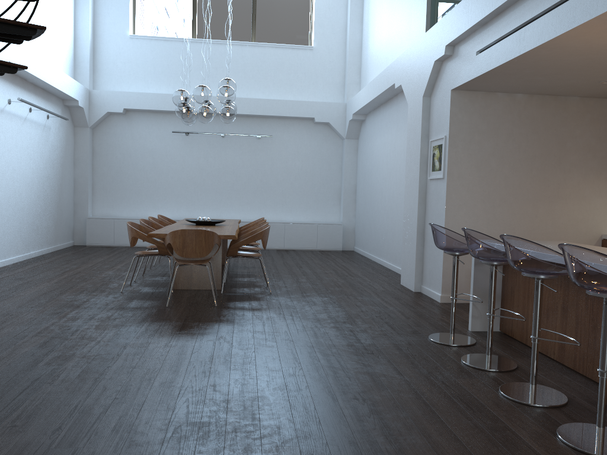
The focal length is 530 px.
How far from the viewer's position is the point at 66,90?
9.84 m

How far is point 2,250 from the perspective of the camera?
8011 mm

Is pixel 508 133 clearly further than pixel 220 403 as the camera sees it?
Yes

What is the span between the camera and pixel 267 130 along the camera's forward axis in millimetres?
12024

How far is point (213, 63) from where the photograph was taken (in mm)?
11796

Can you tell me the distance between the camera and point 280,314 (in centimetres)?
538

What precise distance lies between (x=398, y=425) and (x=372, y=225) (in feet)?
25.5

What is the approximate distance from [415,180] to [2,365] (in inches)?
203

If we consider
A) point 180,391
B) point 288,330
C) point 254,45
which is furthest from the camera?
point 254,45

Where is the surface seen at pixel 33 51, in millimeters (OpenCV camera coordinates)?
(-4628, -3022, 9010)

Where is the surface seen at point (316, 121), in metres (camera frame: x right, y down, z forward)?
(0.29, -2.38, 11.85)

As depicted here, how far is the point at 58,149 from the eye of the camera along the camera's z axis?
1033 cm

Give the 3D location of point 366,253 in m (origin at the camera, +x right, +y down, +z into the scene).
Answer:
(1.30, 0.54, 10.85)

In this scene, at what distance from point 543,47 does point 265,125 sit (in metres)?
8.24

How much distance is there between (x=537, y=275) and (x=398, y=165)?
5.79 metres

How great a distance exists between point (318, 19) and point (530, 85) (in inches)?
289

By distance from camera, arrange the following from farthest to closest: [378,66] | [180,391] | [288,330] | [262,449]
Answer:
[378,66], [288,330], [180,391], [262,449]

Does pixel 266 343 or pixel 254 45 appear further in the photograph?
pixel 254 45

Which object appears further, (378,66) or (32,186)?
(378,66)

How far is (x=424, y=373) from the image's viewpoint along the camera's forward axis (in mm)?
3678

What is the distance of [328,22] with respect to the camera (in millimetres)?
12028

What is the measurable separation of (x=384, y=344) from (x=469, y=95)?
3.33 m

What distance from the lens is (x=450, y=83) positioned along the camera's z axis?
6.12 meters
